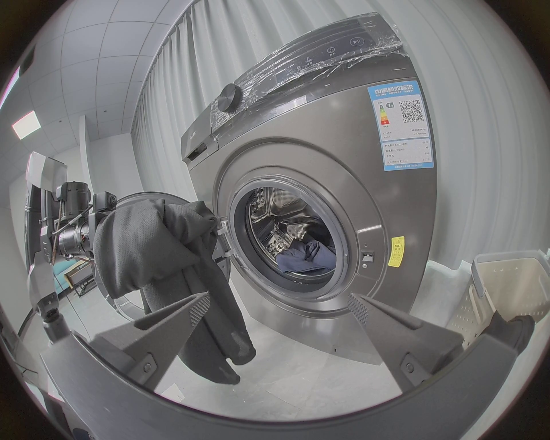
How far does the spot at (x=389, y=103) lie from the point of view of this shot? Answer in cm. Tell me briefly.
Looking through the camera, the spot at (x=389, y=103) is about 12.3cm away.
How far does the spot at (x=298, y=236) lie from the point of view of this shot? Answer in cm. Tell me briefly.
Looking through the camera, the spot at (x=298, y=236) is about 69.3cm away.
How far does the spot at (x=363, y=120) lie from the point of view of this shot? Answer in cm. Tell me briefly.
Looking through the camera, the spot at (x=363, y=120) is about 15.0cm away.
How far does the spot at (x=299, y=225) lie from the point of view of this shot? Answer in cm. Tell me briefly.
Looking through the camera, the spot at (x=299, y=225) is about 67.0cm away.
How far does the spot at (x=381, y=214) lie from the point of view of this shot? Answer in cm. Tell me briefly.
Looking through the camera, the spot at (x=381, y=214) is about 18.5cm away.
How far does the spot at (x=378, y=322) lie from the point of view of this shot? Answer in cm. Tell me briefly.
Looking through the camera, the spot at (x=378, y=322) is about 6.0cm away.
